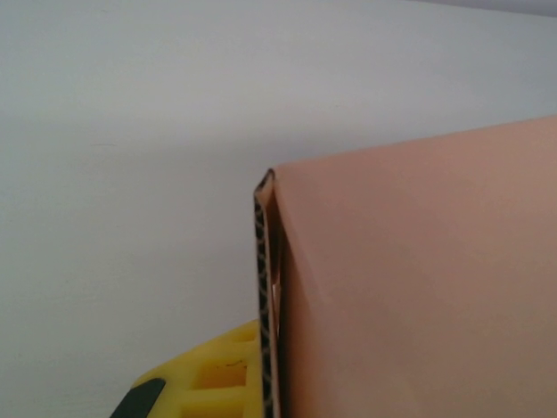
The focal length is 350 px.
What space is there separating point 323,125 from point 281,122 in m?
0.041

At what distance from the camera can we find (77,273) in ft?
0.686

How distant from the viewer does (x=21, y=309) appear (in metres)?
0.192

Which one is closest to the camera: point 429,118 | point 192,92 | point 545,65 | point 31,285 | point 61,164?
point 31,285

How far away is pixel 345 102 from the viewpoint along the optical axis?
350 mm

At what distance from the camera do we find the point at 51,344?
187mm

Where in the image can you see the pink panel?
[420,280]

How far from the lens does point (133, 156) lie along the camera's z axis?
0.861 ft

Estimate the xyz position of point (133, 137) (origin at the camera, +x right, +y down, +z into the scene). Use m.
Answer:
(-0.114, -0.056, 0.272)

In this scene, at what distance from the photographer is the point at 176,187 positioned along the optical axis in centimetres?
25.6

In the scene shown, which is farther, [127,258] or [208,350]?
[127,258]

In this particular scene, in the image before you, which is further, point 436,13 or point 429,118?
point 436,13

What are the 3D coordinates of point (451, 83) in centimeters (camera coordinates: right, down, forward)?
(20.4, -14.8, 41.2)

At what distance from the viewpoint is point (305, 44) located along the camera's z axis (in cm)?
39.0

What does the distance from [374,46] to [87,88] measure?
31.9 cm

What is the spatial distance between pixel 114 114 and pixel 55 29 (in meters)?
0.122

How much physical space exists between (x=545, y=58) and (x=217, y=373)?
62.9 centimetres

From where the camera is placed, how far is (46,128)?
10.19 inches
